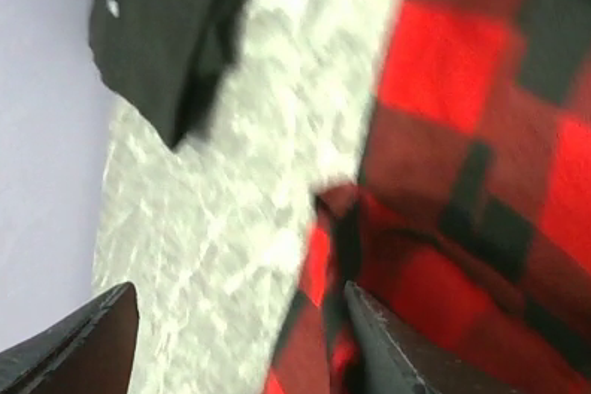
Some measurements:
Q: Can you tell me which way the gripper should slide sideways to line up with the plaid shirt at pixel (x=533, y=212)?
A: right
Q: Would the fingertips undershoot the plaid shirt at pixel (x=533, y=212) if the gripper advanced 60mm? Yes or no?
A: No.
